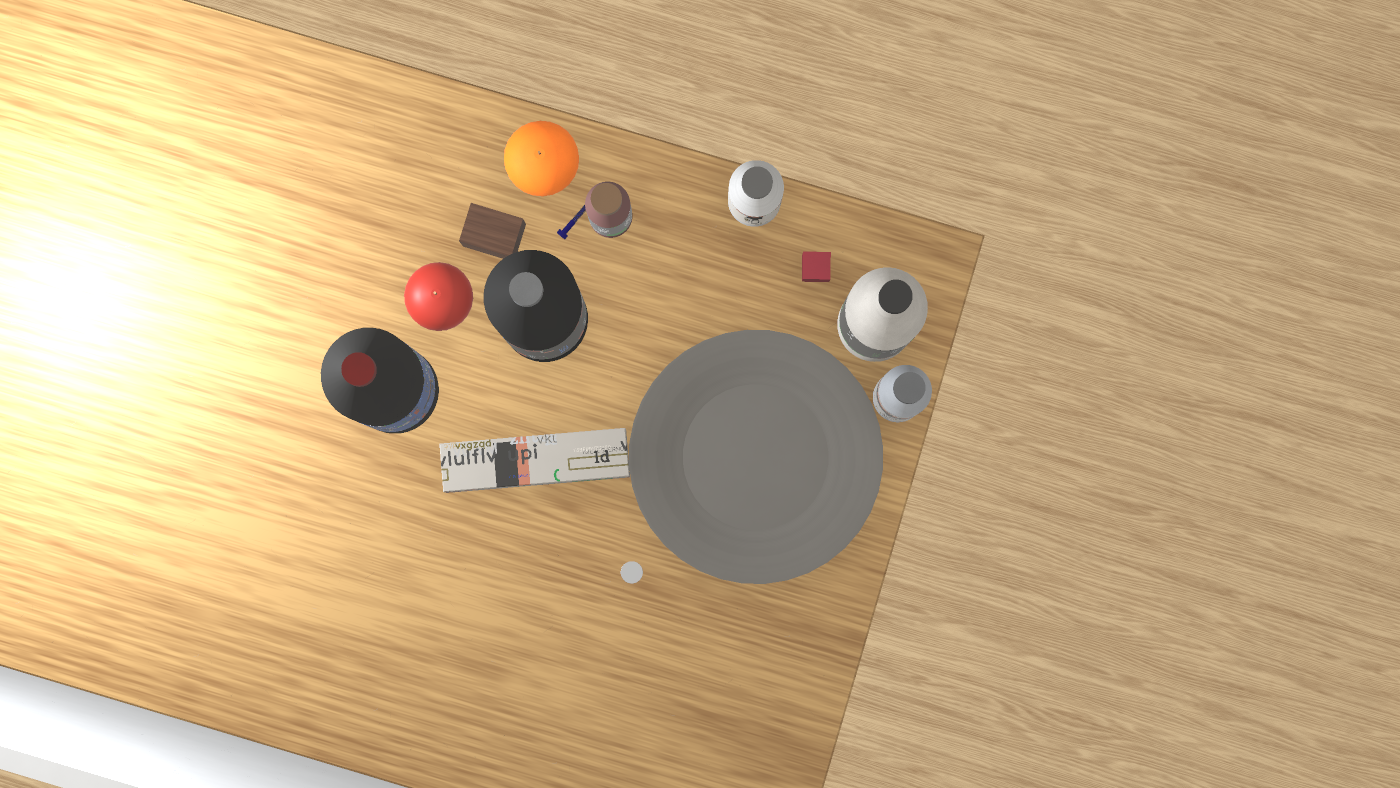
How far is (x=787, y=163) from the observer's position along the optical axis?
3.710 m

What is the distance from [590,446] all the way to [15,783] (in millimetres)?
1265

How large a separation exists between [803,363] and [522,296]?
398mm

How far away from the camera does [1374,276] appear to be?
370.2cm

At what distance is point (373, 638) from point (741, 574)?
375 millimetres

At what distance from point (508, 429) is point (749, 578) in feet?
0.936

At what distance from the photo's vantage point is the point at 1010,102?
371.5 centimetres

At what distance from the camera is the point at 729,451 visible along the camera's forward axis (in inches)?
110.81

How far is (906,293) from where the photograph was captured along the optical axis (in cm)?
252.6

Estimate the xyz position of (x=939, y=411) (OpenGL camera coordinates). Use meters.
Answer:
(0.315, -0.023, -3.691)

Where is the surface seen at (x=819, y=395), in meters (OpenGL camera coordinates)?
(0.120, -0.002, -2.813)

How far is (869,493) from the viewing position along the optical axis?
9.172ft

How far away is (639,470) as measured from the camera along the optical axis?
9.178ft

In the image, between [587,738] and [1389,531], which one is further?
[1389,531]

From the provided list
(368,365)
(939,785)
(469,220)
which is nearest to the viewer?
(368,365)

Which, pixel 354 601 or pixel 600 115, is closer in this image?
pixel 354 601

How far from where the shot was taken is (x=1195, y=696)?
3669mm
